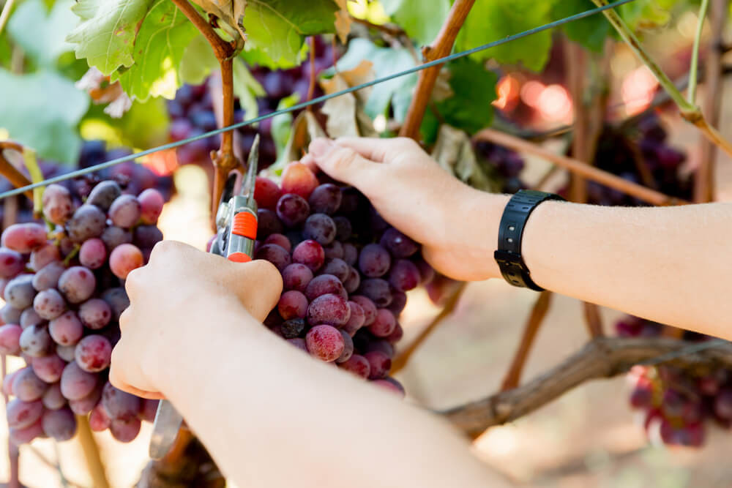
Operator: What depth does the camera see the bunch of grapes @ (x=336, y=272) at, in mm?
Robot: 573 mm
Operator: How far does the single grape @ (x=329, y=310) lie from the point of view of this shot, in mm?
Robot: 539 mm
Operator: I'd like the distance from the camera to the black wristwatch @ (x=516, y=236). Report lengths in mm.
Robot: 595 mm
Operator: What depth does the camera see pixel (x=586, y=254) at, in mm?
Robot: 575 mm
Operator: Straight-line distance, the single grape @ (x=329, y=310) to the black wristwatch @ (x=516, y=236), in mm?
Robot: 134 mm
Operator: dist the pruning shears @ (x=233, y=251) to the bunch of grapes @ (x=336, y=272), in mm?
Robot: 70 mm
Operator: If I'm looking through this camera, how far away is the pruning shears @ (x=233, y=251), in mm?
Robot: 533 mm
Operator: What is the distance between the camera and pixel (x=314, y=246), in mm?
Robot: 569 mm
